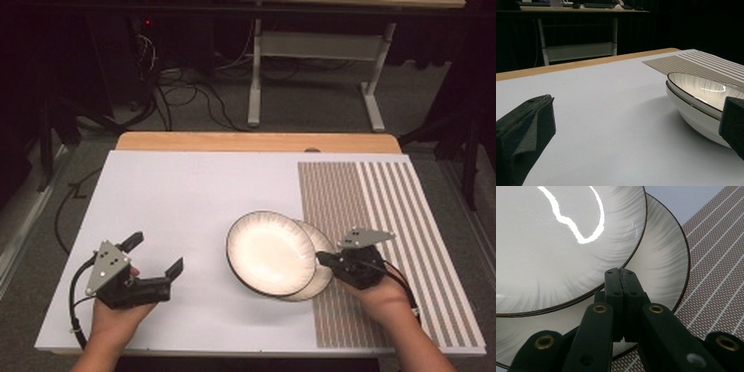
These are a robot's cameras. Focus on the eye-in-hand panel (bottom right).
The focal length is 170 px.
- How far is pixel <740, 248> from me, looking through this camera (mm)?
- about 176 mm
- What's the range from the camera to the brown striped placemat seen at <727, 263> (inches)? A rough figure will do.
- about 7 in
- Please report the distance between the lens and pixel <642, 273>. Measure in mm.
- about 157 mm
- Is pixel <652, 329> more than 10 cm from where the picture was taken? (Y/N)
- N
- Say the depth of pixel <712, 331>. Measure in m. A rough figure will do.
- about 0.13 m
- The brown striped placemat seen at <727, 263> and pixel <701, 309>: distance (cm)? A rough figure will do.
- about 6 cm
